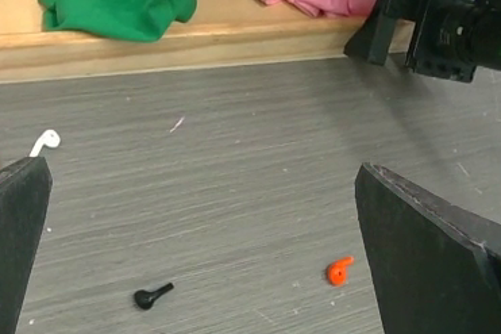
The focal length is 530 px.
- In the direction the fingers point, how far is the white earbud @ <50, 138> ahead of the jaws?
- Around 19.5 cm forward.
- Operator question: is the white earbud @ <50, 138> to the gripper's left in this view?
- yes
